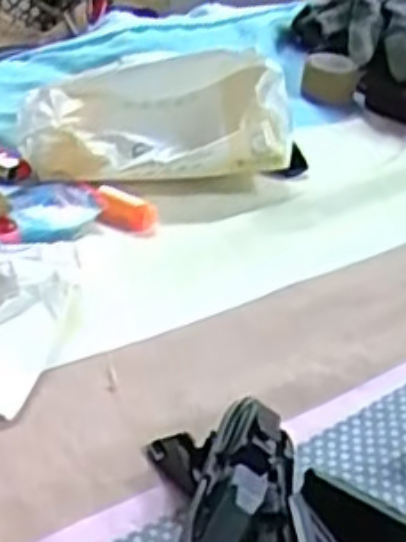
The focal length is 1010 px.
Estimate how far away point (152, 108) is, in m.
0.545
